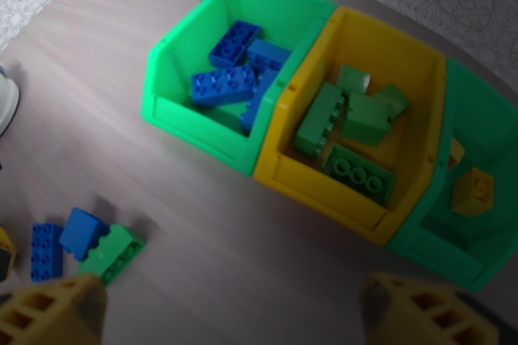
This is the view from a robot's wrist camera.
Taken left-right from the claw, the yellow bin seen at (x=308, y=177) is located 51 millimetres right.
